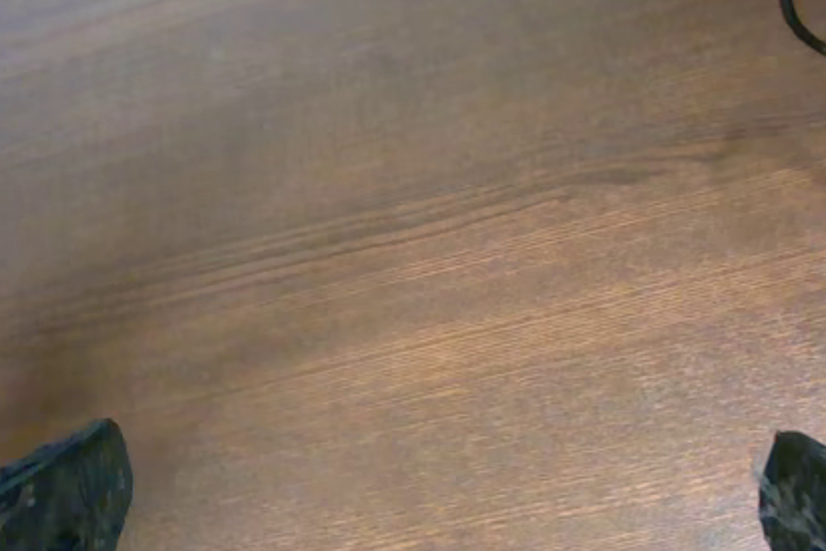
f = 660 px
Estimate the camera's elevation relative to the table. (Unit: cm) 37.5cm.
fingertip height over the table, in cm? 27.6cm.
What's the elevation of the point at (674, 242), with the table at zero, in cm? 0.0cm.
